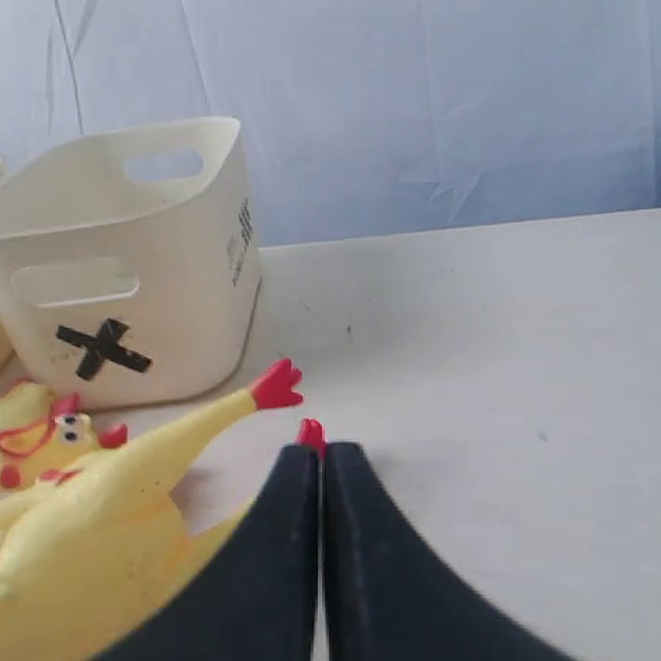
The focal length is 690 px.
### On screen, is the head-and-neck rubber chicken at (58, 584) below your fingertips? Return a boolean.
True.

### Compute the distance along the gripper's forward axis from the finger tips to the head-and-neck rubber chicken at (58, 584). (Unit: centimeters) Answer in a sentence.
The gripper's remaining advance to be level with the head-and-neck rubber chicken at (58, 584) is 11.6 cm.

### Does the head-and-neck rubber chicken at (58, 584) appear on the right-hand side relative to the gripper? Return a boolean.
false

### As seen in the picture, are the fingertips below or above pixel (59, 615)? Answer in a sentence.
The fingertips appear above pixel (59, 615) in the picture.

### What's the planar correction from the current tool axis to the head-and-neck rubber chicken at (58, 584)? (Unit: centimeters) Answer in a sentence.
To center the head-and-neck rubber chicken at (58, 584) on the tool axis, the gripper moves 9.9 cm to the left and 12.3 cm down.

